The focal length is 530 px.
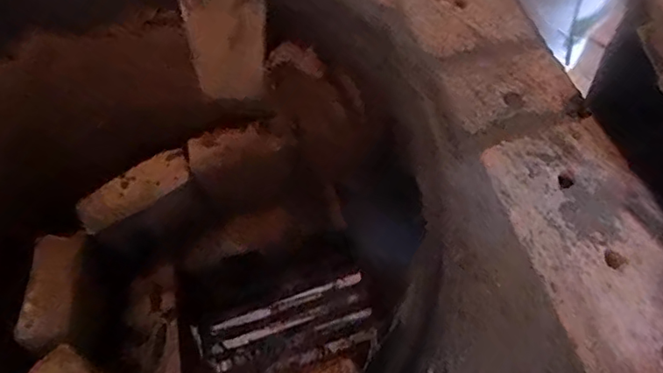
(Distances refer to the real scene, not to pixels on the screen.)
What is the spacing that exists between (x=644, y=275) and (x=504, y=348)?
11.2 cm

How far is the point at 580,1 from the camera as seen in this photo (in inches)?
50.91

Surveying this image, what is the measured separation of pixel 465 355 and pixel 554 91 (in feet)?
0.764

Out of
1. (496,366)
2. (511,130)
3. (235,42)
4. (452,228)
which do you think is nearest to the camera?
(496,366)

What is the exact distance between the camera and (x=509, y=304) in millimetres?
351

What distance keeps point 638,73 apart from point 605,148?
568mm

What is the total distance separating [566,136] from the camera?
41.5cm

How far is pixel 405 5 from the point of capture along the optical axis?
0.507m

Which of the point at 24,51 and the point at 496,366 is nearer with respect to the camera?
the point at 496,366

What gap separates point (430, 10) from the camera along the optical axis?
1.638 ft

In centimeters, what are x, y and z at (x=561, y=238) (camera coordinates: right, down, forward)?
(16.3, 3.7, 37.0)

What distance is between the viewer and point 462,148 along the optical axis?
0.416 metres

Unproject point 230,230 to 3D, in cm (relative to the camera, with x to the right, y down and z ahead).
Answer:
(-13.6, 5.9, 75.4)

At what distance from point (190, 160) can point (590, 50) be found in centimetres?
135.9

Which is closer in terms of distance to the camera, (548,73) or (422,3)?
(548,73)

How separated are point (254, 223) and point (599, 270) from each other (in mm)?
497

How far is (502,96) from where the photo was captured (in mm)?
436

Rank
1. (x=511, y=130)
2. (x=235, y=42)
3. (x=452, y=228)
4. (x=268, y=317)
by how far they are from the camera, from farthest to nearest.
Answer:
(x=268, y=317), (x=235, y=42), (x=511, y=130), (x=452, y=228)

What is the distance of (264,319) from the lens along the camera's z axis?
2.466 ft

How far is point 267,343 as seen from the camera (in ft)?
2.375

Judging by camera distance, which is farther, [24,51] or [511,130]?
[24,51]

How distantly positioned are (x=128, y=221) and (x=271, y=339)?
23.6 cm

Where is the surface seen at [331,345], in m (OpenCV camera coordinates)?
(0.002, 0.196, 0.686)
